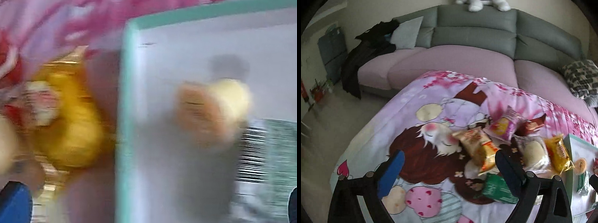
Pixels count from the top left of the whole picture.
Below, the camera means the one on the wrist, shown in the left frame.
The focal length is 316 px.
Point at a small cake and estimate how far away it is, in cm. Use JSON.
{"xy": [211, 110], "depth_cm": 17.9}
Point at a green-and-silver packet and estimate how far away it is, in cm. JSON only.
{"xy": [275, 171], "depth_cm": 15.8}
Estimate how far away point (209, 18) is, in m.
0.25
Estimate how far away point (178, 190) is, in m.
0.19
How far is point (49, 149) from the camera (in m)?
0.19
